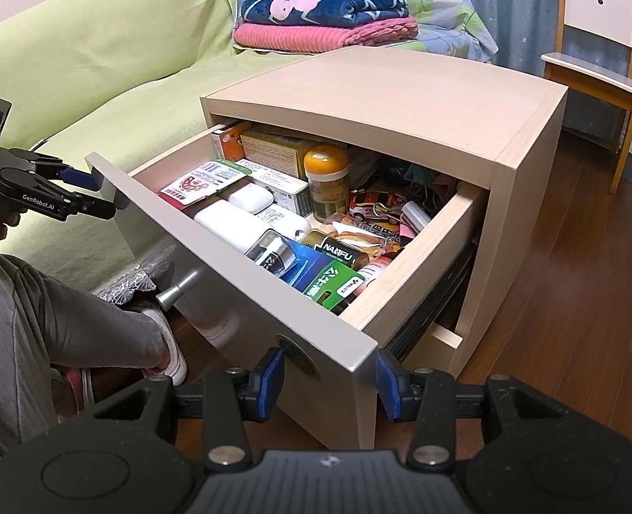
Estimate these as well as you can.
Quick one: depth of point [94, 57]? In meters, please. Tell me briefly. 0.80 metres.
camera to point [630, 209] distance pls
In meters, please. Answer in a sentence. It's about 0.83 metres away.
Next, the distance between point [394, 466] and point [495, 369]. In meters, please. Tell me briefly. Roughly 0.63 metres in a straight line.
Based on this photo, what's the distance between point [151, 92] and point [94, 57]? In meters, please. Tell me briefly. Roughly 0.28 metres in a straight line.
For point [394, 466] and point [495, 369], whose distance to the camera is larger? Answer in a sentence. It's point [495, 369].
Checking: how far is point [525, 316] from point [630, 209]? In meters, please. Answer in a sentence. The distance is about 0.72 metres.
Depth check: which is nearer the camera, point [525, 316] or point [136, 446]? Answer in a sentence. It looks like point [136, 446] is nearer.
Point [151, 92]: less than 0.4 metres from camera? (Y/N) N.
